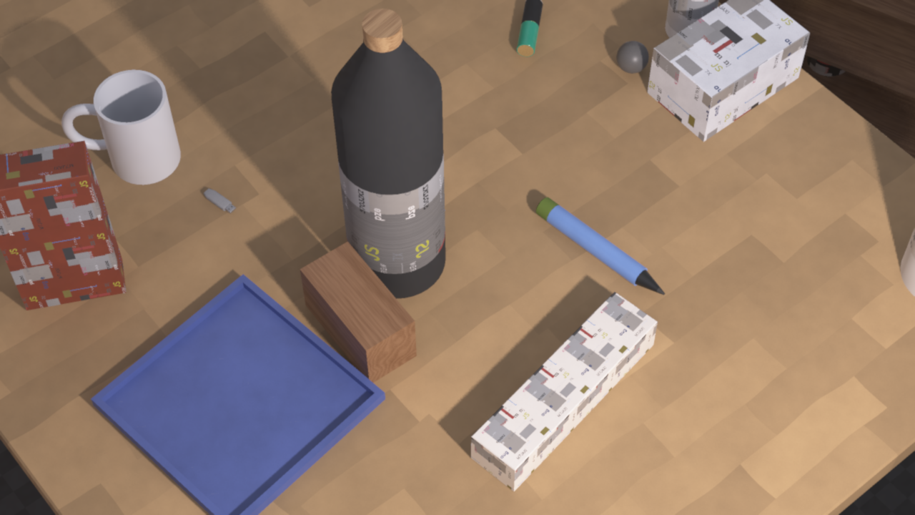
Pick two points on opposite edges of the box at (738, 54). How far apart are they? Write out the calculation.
Physical span ≈ 14.8 cm
Edge pixels: (662, 105), (792, 18)
Apparent span = √((792 − 662)² + (105 − 18)²) = 156 px
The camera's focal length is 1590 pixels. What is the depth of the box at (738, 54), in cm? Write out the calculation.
Distance = focal length × physical span ÷ apparent span = 1590 × 14.8 ÷ 156 = 150.8 cm
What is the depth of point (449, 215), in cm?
147.5
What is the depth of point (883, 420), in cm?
135.0
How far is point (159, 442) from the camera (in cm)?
133.9
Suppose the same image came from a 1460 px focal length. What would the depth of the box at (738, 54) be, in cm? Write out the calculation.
Distance = focal length × physical span ÷ apparent span = 1460 × 14.8 ÷ 156 = 138.5 cm
